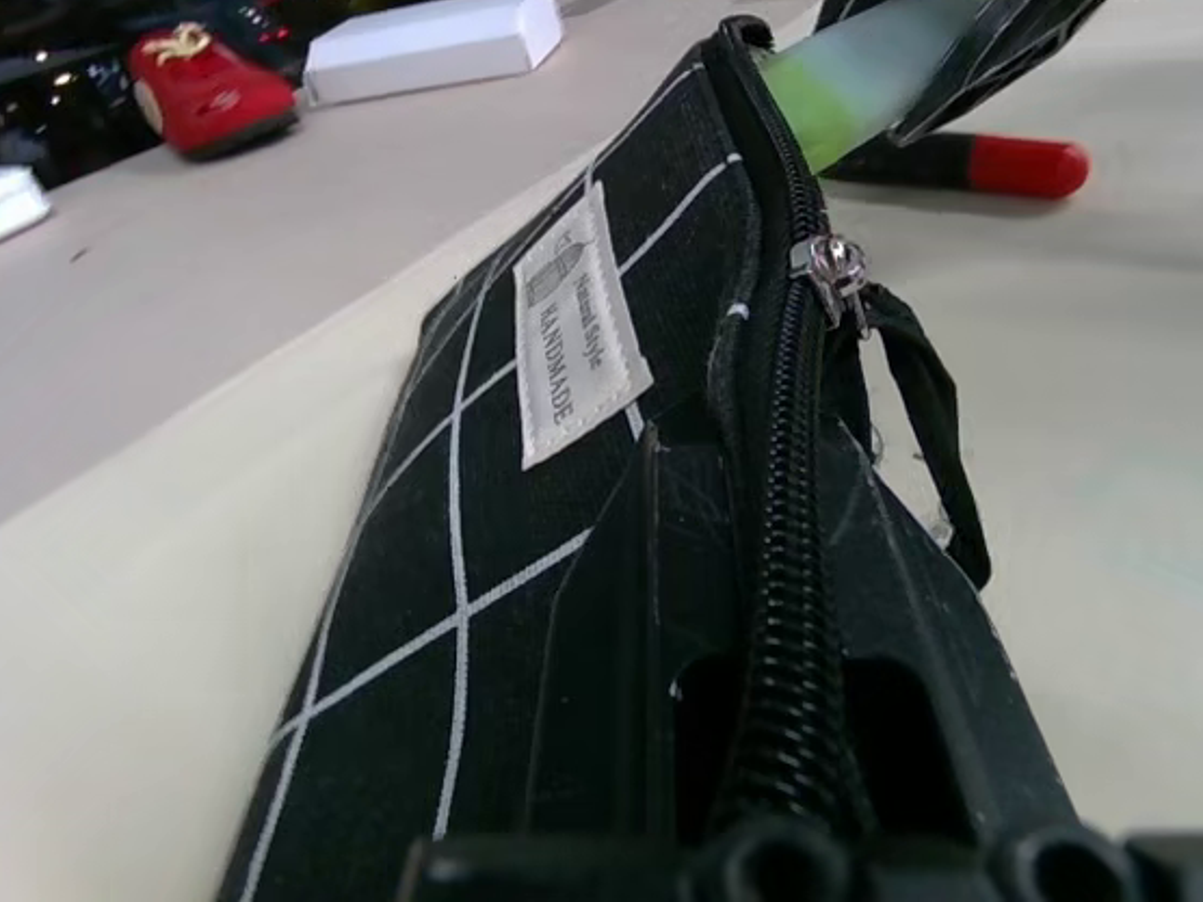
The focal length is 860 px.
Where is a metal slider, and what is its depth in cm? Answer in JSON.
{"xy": [829, 262], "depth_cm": 10.3}
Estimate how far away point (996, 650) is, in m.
0.066
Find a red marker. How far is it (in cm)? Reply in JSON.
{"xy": [994, 165], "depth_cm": 27.8}
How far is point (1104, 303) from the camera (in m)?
0.221
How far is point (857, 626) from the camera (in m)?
0.063
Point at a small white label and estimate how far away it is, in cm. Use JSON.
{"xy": [580, 366], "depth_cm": 14.7}
